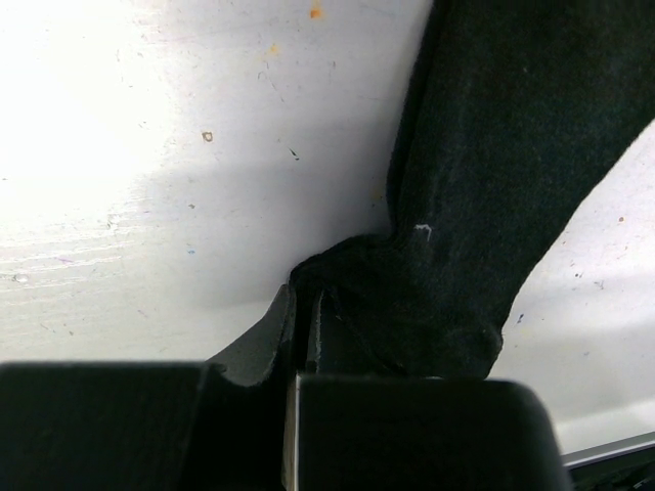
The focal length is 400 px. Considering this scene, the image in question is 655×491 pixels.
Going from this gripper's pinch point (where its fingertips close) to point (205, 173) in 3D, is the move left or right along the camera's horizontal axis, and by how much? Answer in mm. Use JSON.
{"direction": "left", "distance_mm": 30}

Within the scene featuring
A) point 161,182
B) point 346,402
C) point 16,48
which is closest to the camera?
point 346,402

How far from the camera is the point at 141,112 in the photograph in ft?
0.344

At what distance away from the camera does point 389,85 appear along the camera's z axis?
0.117 metres

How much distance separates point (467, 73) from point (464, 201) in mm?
45

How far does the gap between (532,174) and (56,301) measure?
0.171 m

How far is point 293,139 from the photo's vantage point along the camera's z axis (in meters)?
0.119

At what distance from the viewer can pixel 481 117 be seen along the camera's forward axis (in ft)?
0.418

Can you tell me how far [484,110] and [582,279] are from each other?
11.7 centimetres

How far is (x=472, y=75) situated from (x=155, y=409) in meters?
0.122

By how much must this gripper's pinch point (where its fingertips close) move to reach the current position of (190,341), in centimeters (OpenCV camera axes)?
(-4.7, 1.9, 0.7)

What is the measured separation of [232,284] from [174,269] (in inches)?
0.82

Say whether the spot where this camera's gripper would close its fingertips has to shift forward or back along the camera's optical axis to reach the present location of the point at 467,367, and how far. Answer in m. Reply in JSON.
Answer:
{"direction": "forward", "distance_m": 0.040}

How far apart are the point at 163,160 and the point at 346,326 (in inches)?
2.73

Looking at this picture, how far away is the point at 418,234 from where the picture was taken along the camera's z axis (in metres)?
0.144

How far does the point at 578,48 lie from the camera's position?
122 mm

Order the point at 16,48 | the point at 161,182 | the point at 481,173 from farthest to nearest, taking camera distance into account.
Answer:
the point at 481,173
the point at 161,182
the point at 16,48

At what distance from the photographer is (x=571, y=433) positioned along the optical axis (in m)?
0.306

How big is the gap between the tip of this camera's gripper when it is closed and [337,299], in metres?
0.012

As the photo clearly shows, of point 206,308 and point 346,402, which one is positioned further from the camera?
point 206,308

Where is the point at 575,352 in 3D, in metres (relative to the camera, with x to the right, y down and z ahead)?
(0.147, 0.062, 0.234)

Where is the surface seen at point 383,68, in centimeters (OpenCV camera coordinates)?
(1.6, -5.1, 11.3)

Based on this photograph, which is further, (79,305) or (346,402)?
(79,305)

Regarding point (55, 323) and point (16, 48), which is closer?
point (16, 48)

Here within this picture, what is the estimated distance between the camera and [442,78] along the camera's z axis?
11.6 cm

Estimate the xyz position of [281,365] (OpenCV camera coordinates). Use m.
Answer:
(-0.008, 0.023, 0.077)

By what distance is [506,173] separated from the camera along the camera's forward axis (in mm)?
142
